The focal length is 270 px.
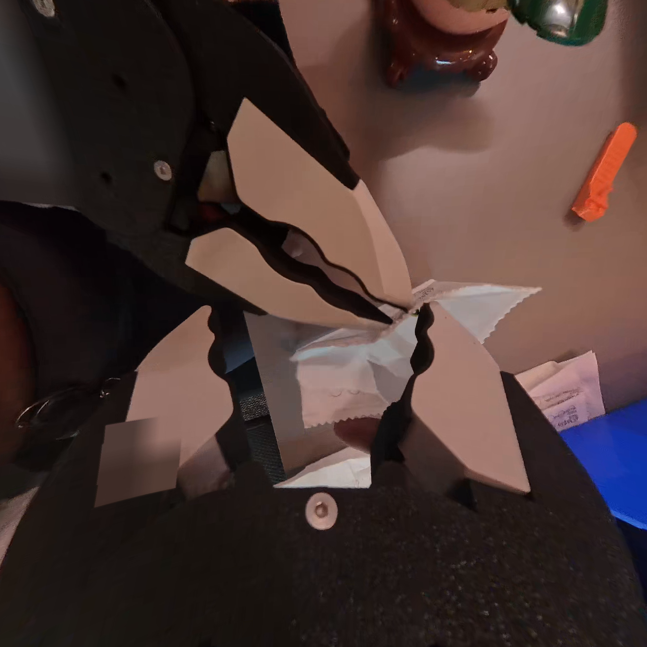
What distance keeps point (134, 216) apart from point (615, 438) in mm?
303

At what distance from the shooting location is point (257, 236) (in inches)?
4.20

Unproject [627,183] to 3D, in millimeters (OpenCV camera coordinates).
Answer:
(227, -104, 203)

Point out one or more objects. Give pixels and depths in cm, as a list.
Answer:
- orange brick separator (605,171): 19.3 cm
- bag (367,357): 14.8 cm
- blue bin (612,462): 16.4 cm
- green leaf (560,24): 8.7 cm

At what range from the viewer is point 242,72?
2.94 inches

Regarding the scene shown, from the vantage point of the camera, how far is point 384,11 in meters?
0.162

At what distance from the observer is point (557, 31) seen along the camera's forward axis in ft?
0.291

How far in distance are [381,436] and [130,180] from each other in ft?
0.435

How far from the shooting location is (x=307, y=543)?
0.148 ft

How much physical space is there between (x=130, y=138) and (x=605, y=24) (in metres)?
0.318

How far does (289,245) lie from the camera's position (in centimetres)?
18.2

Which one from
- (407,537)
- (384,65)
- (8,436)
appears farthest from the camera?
(8,436)

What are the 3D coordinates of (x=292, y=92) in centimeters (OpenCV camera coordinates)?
(-0.9, -6.4, 7.6)

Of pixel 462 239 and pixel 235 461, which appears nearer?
pixel 235 461

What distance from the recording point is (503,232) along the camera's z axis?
198 millimetres

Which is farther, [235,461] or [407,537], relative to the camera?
[235,461]

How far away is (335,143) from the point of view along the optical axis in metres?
0.083

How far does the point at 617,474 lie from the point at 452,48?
0.264m
